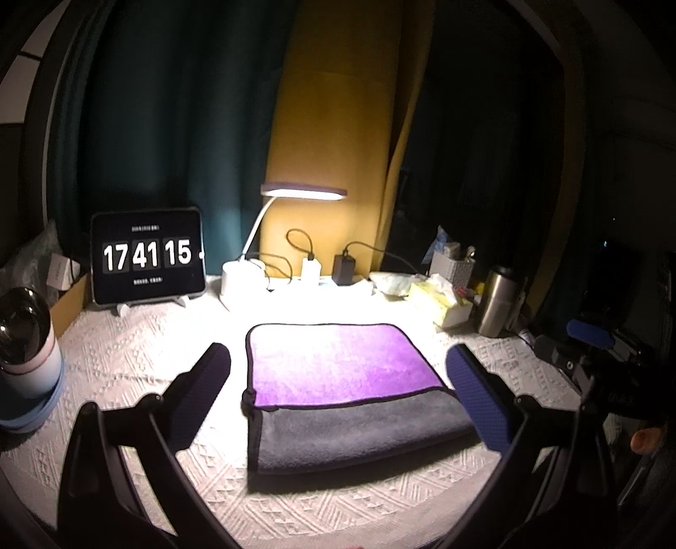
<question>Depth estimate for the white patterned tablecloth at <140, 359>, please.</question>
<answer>29.0 centimeters.</answer>
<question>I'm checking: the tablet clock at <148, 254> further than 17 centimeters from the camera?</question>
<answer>Yep.</answer>
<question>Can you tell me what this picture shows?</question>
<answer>A robot gripper's open jaws reach over a partly folded cloth on a table covered in white fabric, with various household items along the back in front of dark teal and yellow curtains.</answer>
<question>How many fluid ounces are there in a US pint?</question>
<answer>There are 16 US fluid ounces in a US pint.</answer>
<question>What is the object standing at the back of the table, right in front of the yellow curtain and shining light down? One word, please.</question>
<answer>Lamp</answer>
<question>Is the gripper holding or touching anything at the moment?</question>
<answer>No, its jaws are open and it doesn't appear to be holding anything.</answer>
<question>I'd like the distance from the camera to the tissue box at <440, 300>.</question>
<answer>50.8 centimeters.</answer>
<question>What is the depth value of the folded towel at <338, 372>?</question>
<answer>37.4 centimeters.</answer>
